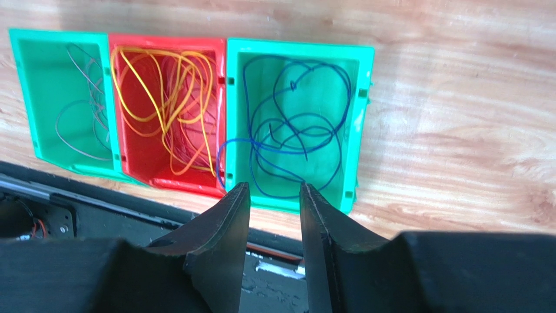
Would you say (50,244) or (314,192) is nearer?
(50,244)

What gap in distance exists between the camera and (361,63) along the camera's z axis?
8.46 inches

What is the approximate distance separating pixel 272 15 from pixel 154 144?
0.656ft

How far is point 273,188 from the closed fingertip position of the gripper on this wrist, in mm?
179

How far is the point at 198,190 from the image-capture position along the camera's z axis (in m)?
0.325

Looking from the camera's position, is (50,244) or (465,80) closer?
(50,244)

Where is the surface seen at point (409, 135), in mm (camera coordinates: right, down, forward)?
(144, -21, 296)

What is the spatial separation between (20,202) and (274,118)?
452mm

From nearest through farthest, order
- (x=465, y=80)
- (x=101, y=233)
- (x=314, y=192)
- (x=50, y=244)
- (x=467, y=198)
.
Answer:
(x=50, y=244) < (x=314, y=192) < (x=465, y=80) < (x=467, y=198) < (x=101, y=233)

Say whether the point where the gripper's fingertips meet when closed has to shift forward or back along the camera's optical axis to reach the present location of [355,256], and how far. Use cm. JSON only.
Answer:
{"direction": "back", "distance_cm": 10.6}

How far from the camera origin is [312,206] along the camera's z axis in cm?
10.5

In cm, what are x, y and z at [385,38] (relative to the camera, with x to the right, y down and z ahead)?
(11.0, -11.6, 27.6)

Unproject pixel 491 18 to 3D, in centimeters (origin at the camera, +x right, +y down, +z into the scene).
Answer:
(19.7, -12.4, 25.1)

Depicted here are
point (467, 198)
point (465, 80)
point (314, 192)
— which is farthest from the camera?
point (467, 198)

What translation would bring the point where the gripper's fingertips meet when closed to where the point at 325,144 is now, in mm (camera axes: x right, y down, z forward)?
(58, -29, 165)

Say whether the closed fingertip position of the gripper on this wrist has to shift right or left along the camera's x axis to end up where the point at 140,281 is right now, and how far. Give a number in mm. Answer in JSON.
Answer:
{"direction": "left", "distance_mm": 17}

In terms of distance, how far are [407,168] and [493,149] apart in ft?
0.270

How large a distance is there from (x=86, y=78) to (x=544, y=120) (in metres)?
0.521

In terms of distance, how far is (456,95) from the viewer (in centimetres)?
27.5

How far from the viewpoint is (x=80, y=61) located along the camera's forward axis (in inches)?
13.85

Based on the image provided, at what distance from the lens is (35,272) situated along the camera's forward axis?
32mm

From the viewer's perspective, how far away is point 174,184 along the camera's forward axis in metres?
0.330

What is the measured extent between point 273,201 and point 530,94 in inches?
10.56

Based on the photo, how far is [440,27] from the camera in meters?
0.262

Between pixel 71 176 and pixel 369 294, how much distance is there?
511 mm

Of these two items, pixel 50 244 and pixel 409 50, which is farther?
pixel 409 50

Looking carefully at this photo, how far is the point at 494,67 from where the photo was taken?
261 millimetres
